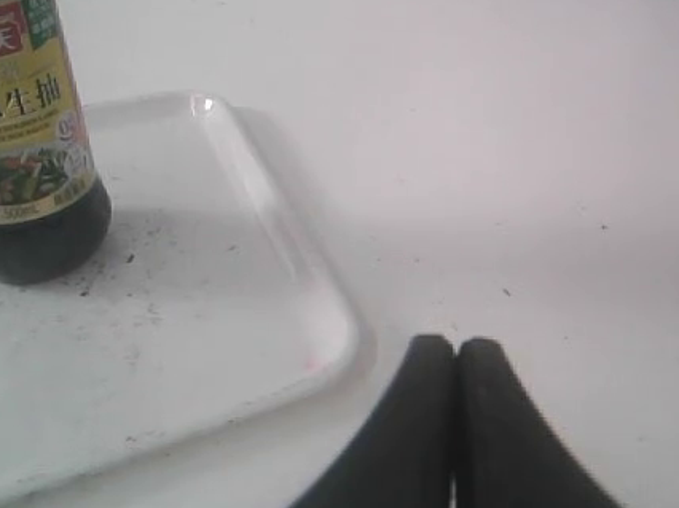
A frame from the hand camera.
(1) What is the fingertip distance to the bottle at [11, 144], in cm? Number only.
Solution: 28
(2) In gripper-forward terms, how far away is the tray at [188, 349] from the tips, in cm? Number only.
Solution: 19
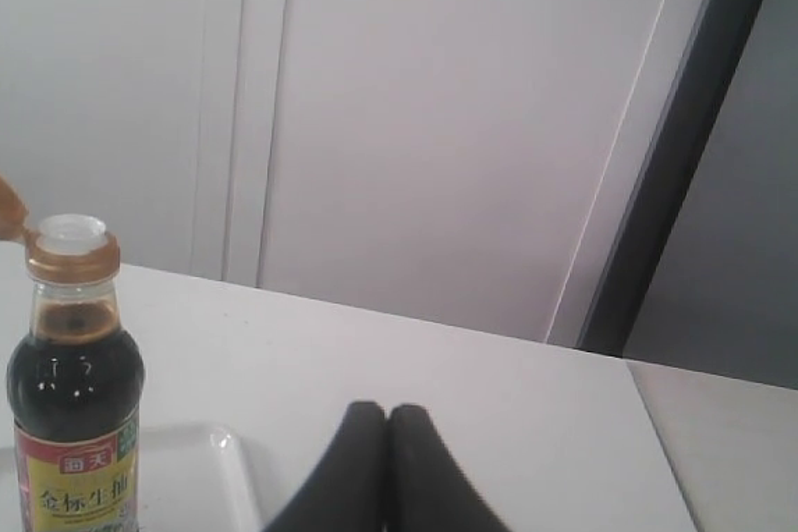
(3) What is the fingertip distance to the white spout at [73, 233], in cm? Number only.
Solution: 26
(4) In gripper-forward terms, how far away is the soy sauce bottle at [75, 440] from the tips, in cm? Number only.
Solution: 20
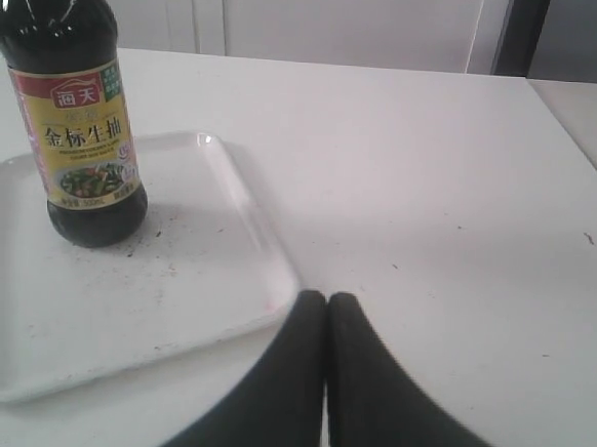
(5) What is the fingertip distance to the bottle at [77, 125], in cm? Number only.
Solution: 26
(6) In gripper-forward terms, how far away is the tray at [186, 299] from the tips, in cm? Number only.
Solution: 19
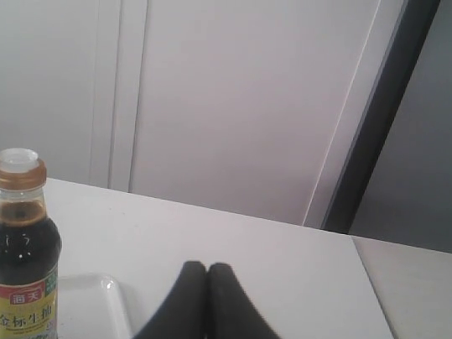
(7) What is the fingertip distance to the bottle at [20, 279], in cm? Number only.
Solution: 29
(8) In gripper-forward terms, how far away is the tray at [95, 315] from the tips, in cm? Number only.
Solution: 32
